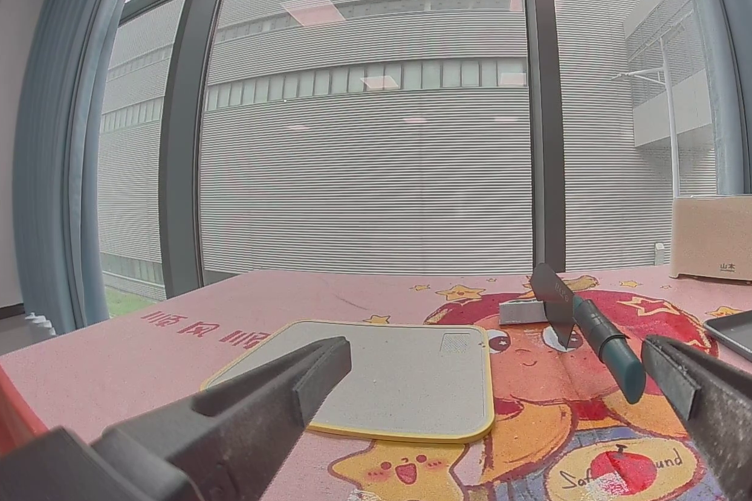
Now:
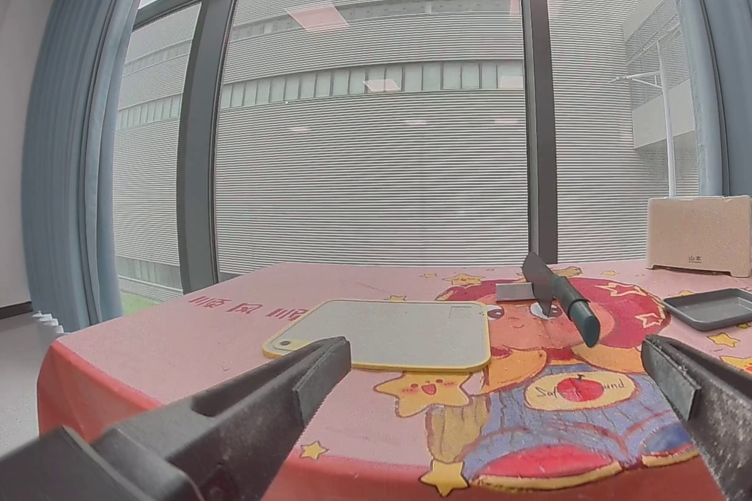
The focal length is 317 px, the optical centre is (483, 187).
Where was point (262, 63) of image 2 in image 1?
[253, 63]
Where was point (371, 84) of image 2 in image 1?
[370, 81]
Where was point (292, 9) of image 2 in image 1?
[285, 5]
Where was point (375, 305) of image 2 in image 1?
[352, 331]
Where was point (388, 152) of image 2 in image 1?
[381, 149]
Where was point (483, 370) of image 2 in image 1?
[485, 440]
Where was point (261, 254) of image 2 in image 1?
[248, 259]
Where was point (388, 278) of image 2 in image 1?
[374, 292]
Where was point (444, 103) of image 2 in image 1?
[443, 101]
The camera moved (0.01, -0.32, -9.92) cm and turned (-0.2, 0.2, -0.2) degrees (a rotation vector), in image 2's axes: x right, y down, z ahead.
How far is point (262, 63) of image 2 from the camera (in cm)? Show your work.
Match in image 1: (253, 63)
Lens distortion: too large to triangulate
Estimated depth ≈ 120.4 cm
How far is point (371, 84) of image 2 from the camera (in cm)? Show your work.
Match in image 1: (370, 81)
Lens distortion: too large to triangulate
Estimated depth ≈ 120.1 cm
